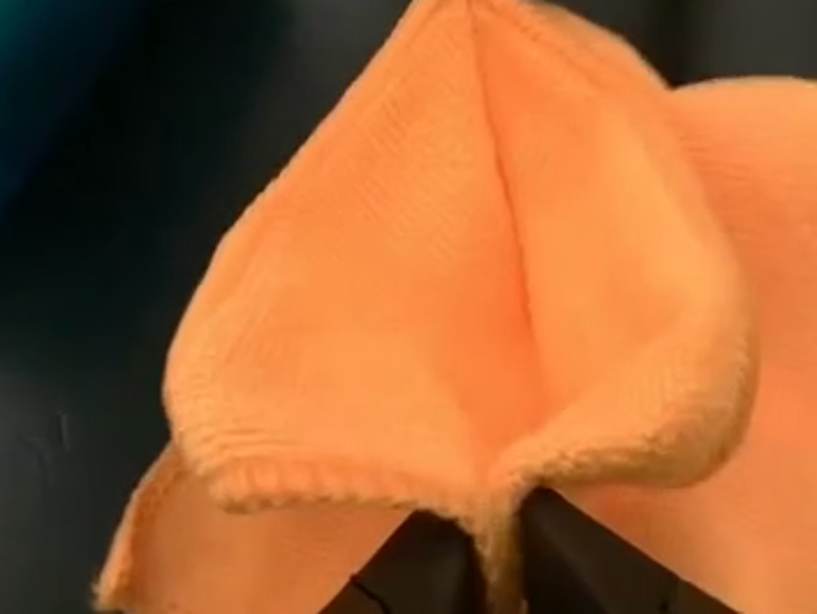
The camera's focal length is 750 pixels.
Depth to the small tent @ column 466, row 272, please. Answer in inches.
Approx. 5 in
